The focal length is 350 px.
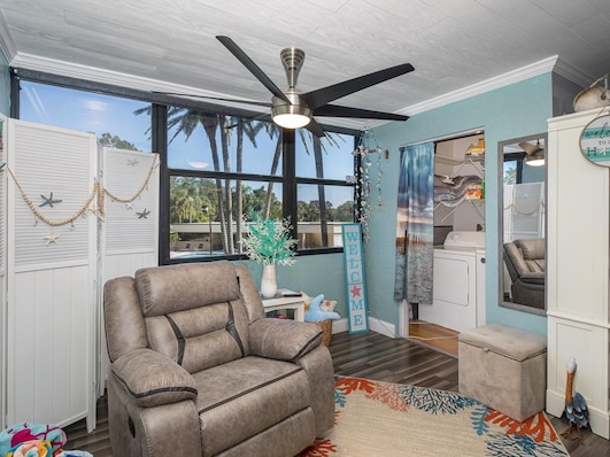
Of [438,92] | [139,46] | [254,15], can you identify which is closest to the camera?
[254,15]

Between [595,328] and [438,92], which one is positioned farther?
[438,92]

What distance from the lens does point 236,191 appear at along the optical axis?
360 cm

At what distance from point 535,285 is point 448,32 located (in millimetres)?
1972

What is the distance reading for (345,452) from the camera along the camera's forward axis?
2040mm

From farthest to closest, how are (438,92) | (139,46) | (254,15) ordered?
(438,92) → (139,46) → (254,15)

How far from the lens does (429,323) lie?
14.8 ft

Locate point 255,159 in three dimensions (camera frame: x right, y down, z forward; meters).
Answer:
(-0.52, -0.73, 3.71)

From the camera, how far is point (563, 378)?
239 centimetres

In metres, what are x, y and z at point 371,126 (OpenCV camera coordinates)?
(0.81, -1.24, 4.29)

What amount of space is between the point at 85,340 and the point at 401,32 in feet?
9.42

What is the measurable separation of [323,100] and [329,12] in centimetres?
50

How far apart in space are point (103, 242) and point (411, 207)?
9.62ft

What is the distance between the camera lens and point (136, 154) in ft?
9.38

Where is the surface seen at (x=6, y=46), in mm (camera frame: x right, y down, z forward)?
(-1995, -1216, 2355)

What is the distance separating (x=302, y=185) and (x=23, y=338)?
110 inches

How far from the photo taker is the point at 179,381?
158cm

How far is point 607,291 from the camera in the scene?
219 centimetres

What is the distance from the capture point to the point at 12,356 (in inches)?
79.2

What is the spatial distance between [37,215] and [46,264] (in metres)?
0.30

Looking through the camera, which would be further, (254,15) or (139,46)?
(139,46)

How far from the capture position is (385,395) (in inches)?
107

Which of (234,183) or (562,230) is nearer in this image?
(562,230)
